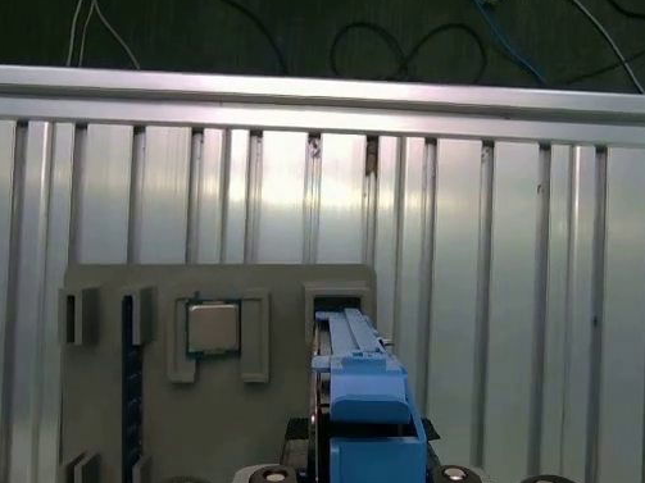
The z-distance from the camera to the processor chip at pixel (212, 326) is 32.7cm.
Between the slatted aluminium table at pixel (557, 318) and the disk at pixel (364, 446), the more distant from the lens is the slatted aluminium table.
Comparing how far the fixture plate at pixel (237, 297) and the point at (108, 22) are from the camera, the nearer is the fixture plate at pixel (237, 297).
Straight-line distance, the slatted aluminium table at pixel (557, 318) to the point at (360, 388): 27.8cm.
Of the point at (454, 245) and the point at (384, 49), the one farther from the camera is the point at (384, 49).
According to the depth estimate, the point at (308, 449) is 13.2cm from the camera.
